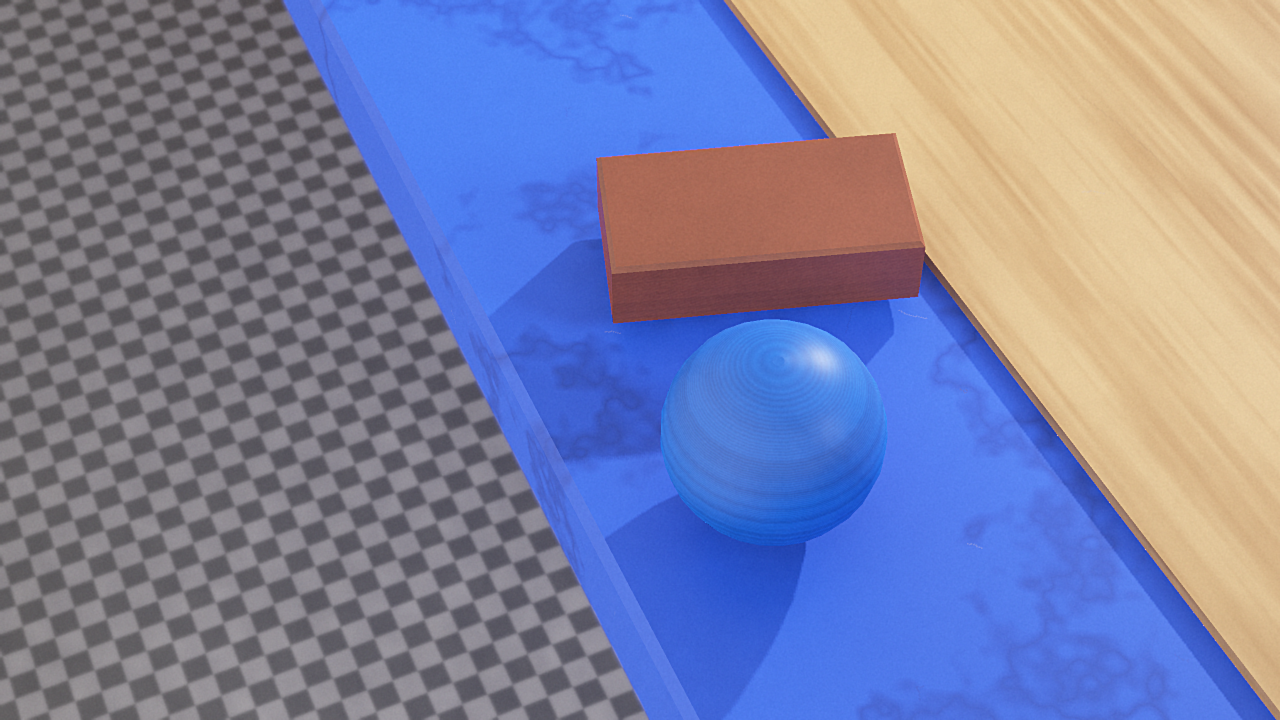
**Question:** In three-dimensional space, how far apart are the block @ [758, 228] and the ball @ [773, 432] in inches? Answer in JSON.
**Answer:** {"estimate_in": 2.5}

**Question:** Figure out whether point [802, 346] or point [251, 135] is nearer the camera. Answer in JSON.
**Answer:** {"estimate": "point [802, 346]"}

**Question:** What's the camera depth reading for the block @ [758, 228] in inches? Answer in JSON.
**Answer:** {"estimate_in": 15.8}

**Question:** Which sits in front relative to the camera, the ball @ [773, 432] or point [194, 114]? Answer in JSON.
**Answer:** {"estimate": "ball @ [773, 432]"}

